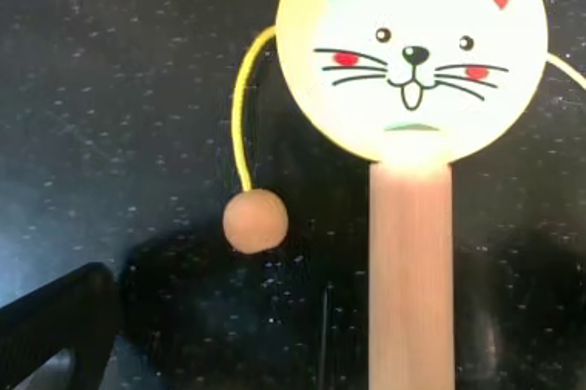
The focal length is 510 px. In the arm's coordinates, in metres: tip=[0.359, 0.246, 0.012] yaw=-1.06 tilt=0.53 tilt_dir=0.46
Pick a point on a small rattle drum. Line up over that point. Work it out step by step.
Small rattle drum: at (410, 36)
Going straight down, the gripper lands at: (359, 278)
Error right in the image ≈ 0.008 m
Error up in the image ≈ 0.046 m
Image right, in the arm's axes = (cos(yaw), sin(yaw)) = (cos(-1.06), sin(-1.06)) = (0.489, -0.872)
Image up, in the arm's axes = (-sin(yaw), cos(yaw)) = (0.872, 0.489)
Move = error right × image right + error up × image up = 0.008 × (0.489, -0.872) + 0.046 × (0.872, 0.489) = (0.044, 0.016) m
Goal = tip + move = (0.359, 0.246) + (0.044, 0.016) = (0.403, 0.262) m
Length of the move = √(0.044² + 0.016²) = 0.047 m
Lined up before moving (within 0.02 m)? 0.047 ≥ 0.02, so no
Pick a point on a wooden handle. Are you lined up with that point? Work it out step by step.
Wooden handle: at (410, 273)
Going straight down, the gripper lands at: (359, 278)
Error right in the image ≈ 0.009 m
Error up in the image ≈ 0.005 m
Image right, in the arm's axes = (cos(yaw), sin(yaw)) = (cos(-1.06), sin(-1.06)) = (0.489, -0.872)
Image up, in the arm's axes = (-sin(yaw), cos(yaw)) = (0.872, 0.489)
Move = error right × image right + error up × image up = 0.009 × (0.489, -0.872) + 0.005 × (0.872, 0.489) = (0.009, -0.005) m
Goal = tip + move = (0.359, 0.246) + (0.009, -0.005) = (0.368, 0.241) m
Length of the move = √(0.009² + (-0.005)²) = 0.010 m
Lined up (within 0.02 m)? 0.010 < 0.02, so yes
